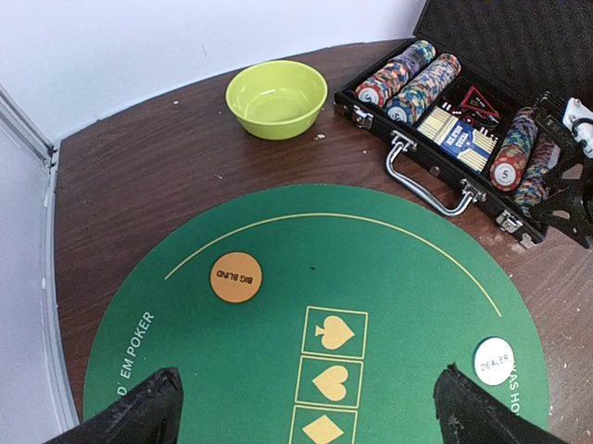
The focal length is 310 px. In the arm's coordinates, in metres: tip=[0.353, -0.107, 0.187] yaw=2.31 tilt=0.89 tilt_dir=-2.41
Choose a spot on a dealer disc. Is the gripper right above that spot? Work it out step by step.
Dealer disc: pixel (493, 361)
Spot straight below the gripper: (309, 378)
Offset right in the picture ~ 0.180 m
Offset up in the picture ~ 0.001 m
Picture right, in the arm's axes = (cos(yaw), sin(yaw)) = (cos(2.31), sin(2.31)) = (-0.674, 0.739)
Picture up, in the arm's axes = (-sin(yaw), cos(yaw)) = (-0.739, -0.674)
Move = offset right * picture right + offset up * picture up = 0.180 * (-0.674, 0.739) + 0.001 * (-0.739, -0.674) = (-0.122, 0.132) m
Target = tip + move = (0.353, -0.107) + (-0.122, 0.132) = (0.231, 0.025) m
Length of the move = sqrt((-0.122)**2 + 0.132**2) = 0.180 m
Lined up (within 0.02 m)? 0.180 >= 0.02, so no
